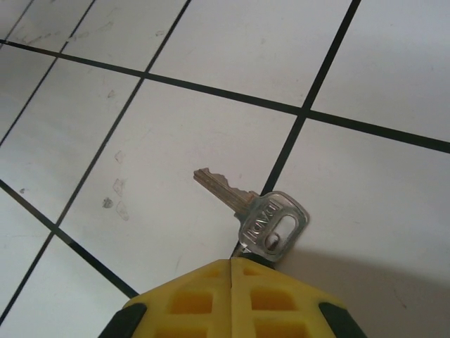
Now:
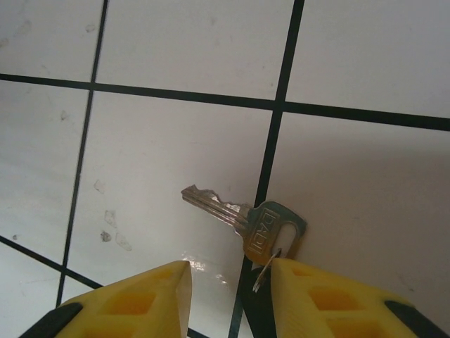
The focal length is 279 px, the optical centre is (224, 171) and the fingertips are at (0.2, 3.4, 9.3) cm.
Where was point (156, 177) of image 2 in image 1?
[174, 156]
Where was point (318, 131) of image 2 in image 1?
[334, 138]
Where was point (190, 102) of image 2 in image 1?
[226, 99]
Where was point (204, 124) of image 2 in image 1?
[233, 118]
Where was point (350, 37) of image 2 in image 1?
[379, 67]
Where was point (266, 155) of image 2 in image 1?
[282, 153]
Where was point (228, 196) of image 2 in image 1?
[237, 182]
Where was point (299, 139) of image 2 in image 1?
[315, 143]
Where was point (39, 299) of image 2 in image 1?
[18, 254]
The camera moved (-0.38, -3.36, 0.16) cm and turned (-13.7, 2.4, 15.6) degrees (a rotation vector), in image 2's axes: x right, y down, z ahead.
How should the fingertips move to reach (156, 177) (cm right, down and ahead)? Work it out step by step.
Match in image 1: (174, 156)
Lens distortion: small
Without the rotation = (174, 156) rotated by (13.7, -2.4, -15.6) degrees = (148, 104)
Shift in y = 104 − 177 = -73 px
Pixels from centre = 104 − 171 = -67 px
Depth = (focal length × move down − pixels from centre × move ahead) ÷ shift = (279 × (-3.36) − (-67) × 0.16) ÷ (-73) = (-937.44 − (-10.72)) ÷ (-73) = -926.72 ÷ (-73) = 12.7 cm
Right of the camera = (x − centre x) × depth ÷ focal length = (156 − 224) × 12.7 ÷ 279 = -3.1 cm
Down from the camera = (y − centre y) × depth ÷ focal length = (177 − 171) × 12.7 ÷ 279 = 0.3 cm
From the fingertips = (right, down, depth) − fingertips = (-3.1, 0.3, 12.7) − (0.2, 3.4, 9.3) = (-3.3, -3.1, 3.4) cm
Would closing now pinch that exact spot? no
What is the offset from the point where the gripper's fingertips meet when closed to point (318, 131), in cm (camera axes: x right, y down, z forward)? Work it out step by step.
Match in image 1: (334, 138)
Lens distortion: small
Without the rotation = (334, 138) rotated by (13.7, -2.4, -15.6) degrees = (305, 40)
Shift in y = 40 − 131 = -91 px
Pixels from centre = 40 − 171 = -131 px
Depth = (focal length × move down − pixels from centre × move ahead) ÷ shift = (279 × (-3.36) − (-131) × 0.16) ÷ (-91) = (-937.44 − (-20.96)) ÷ (-91) = -916.48 ÷ (-91) = 10.1 cm
Right of the camera = (x − centre x) × depth ÷ focal length = (318 − 224) × 10.1 ÷ 279 = 3.4 cm
Down from the camera = (y − centre y) × depth ÷ focal length = (131 − 171) × 10.1 ÷ 279 = -1.4 cm
From the fingertips = (right, down, depth) − fingertips = (3.4, -1.4, 10.1) − (0.2, 3.4, 9.3) = (3.2, -4.8, 0.8) cm
Would closing now pinch that exact spot? no
